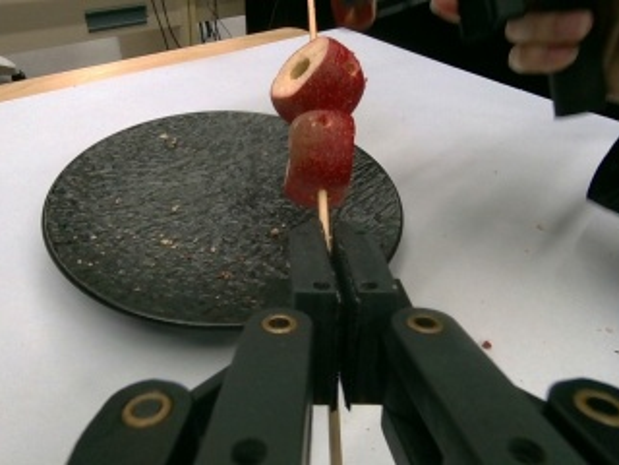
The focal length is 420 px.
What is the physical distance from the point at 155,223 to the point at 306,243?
0.169 meters

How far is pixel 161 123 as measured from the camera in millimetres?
310

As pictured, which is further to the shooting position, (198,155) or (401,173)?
(401,173)

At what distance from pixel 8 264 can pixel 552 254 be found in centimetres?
32.5

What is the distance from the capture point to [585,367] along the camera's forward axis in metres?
0.213

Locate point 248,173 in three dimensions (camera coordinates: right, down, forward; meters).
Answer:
(-0.043, -0.041, 0.293)

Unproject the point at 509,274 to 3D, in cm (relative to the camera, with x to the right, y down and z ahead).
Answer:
(11.9, 2.5, 25.8)

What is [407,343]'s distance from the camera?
2.59 inches

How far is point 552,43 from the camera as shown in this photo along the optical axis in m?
0.232

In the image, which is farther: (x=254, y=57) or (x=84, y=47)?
(x=84, y=47)

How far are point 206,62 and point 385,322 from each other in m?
0.463

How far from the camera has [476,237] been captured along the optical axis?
0.282 metres

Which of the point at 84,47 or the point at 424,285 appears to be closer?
the point at 424,285

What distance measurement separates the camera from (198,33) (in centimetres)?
151.3

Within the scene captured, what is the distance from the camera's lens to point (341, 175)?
0.352 ft

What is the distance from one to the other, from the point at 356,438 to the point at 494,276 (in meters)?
0.135

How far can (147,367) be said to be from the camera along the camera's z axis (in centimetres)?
18.4
